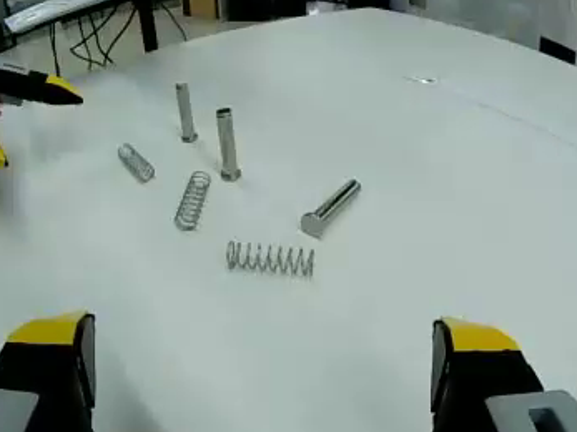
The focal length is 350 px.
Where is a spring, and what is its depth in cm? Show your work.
Pixel: (270, 258)
Endpoints: (226, 255), (314, 262)
Apparent size = sqrt((314 - 226)^2 + (262 - 255)^2) = 88 px
True size ≈ 5.5 cm
Depth = focal length * true size / apparent size = 350 * 5.5 / 88 = 21.9 cm
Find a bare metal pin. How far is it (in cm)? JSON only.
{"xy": [315, 221], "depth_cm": 22.3}
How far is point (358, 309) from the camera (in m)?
0.18
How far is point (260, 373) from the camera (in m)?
0.15
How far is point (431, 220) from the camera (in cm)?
23.0
